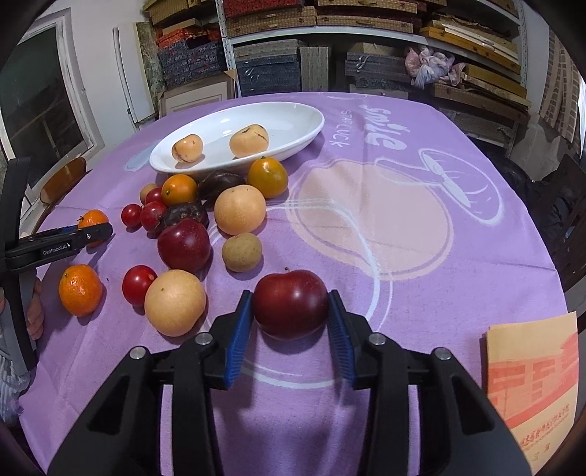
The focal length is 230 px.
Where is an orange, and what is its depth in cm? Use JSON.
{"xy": [267, 175], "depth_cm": 19.3}
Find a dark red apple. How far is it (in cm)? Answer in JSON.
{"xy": [289, 303], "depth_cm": 10.4}
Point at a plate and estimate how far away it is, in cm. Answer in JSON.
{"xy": [292, 124], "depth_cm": 32.6}
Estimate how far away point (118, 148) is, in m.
0.508
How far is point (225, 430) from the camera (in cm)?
8.8
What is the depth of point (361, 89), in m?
1.014
